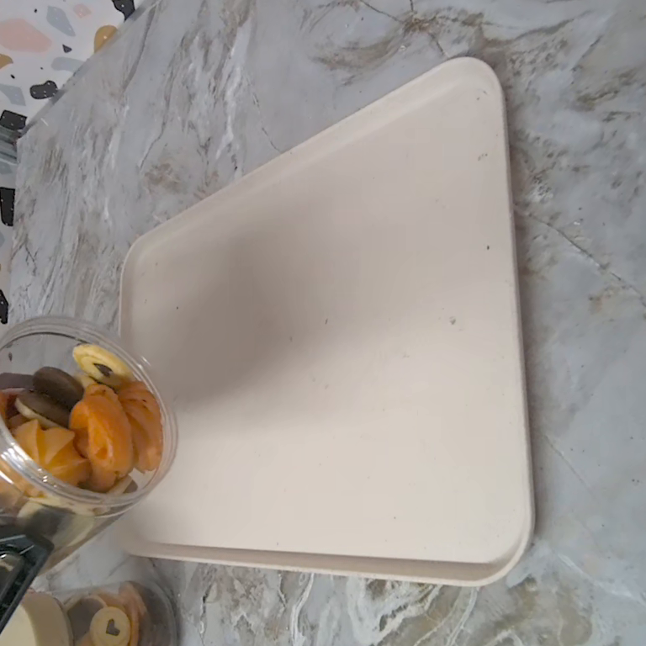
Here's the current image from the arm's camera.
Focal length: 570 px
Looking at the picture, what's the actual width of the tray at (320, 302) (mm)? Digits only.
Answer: 271
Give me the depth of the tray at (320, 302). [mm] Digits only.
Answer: 375
